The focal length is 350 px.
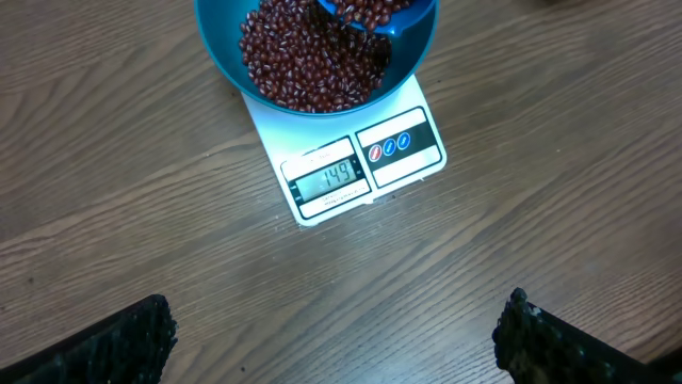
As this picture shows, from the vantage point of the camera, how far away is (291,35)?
0.279m

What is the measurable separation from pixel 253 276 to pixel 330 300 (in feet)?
0.250

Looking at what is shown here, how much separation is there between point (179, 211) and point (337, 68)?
0.637 ft

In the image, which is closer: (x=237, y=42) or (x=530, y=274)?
(x=237, y=42)

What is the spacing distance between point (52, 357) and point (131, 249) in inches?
11.63

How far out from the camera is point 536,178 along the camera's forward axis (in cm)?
34.5

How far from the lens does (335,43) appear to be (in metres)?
0.284

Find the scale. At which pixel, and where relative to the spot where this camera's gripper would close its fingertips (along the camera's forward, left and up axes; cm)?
(410, 144), offset (22.5, -6.4, 7.9)

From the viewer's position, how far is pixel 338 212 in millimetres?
317

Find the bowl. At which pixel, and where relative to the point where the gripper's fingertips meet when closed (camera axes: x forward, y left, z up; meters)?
(415,48), offset (0.167, -0.056, 0.144)

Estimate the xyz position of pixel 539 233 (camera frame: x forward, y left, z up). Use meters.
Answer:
(0.342, -0.197, -0.039)

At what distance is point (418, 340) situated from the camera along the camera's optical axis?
32.9 centimetres

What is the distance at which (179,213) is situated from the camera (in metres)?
0.323

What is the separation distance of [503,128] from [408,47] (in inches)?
5.52

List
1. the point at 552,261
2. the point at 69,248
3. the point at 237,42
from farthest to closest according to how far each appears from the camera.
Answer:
the point at 552,261, the point at 69,248, the point at 237,42

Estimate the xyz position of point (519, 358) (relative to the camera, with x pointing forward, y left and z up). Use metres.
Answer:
(0.090, -0.047, -0.044)

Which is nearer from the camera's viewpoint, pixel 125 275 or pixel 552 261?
pixel 125 275

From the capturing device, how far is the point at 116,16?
330mm

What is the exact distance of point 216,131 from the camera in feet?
1.079
